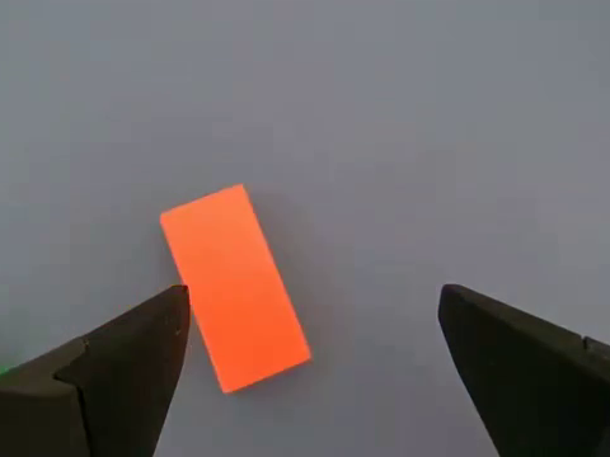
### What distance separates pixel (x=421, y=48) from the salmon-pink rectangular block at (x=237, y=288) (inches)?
4.8 in

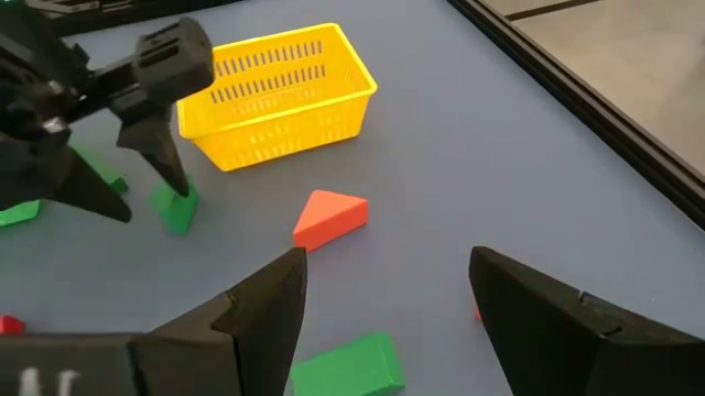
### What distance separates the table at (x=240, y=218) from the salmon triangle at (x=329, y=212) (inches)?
3.1 in

